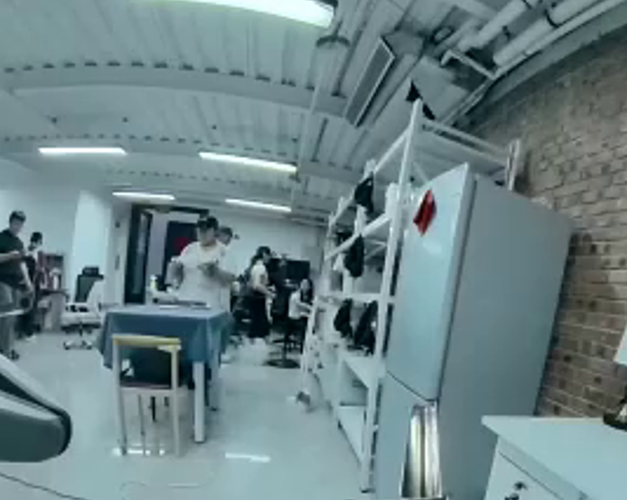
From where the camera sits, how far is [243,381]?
144.91 inches

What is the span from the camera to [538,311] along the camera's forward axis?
1.205 meters

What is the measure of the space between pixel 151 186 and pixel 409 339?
5.509m

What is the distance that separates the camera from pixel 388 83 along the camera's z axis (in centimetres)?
277.1

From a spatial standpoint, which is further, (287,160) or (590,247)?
(287,160)

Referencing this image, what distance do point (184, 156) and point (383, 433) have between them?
16.850 ft

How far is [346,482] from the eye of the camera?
5.439ft

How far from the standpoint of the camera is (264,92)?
374.8 centimetres

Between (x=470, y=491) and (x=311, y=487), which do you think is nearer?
(x=470, y=491)

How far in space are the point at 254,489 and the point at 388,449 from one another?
2.447 feet

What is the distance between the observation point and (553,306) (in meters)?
1.215

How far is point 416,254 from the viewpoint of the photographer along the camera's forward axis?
1.464 metres

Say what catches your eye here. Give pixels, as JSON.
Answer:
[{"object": "utensil", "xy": [426, 454]}]

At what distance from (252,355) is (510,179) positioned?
383.5 cm

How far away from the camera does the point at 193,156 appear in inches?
218.39

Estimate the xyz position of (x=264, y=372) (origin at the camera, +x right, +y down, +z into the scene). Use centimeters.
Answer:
(-61.7, 134.7, 409.9)

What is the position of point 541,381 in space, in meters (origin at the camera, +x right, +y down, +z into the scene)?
(0.976, 0.530, 1.253)

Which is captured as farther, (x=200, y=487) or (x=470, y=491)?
(x=200, y=487)
